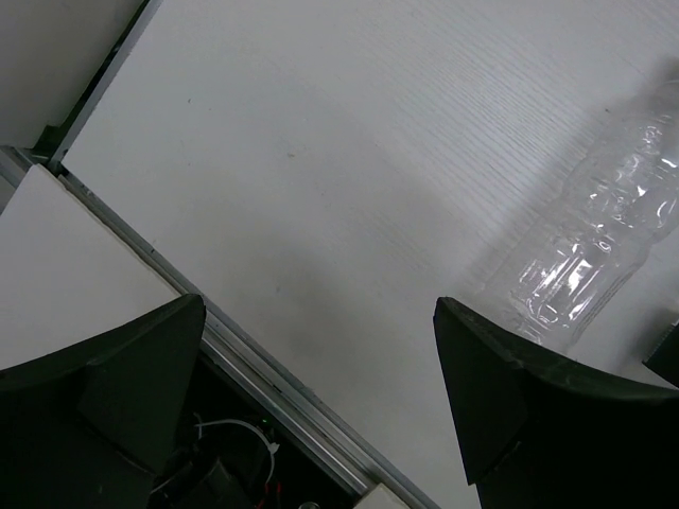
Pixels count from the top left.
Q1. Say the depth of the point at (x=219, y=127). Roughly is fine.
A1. Somewhere near 32 cm.

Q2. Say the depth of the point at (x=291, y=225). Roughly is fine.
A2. Somewhere near 32 cm.

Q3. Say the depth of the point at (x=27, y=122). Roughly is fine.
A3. Somewhere near 35 cm.

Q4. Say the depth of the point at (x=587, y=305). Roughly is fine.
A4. Somewhere near 29 cm.

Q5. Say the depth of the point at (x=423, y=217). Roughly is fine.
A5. Somewhere near 30 cm.

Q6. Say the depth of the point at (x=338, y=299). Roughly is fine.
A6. Somewhere near 32 cm.

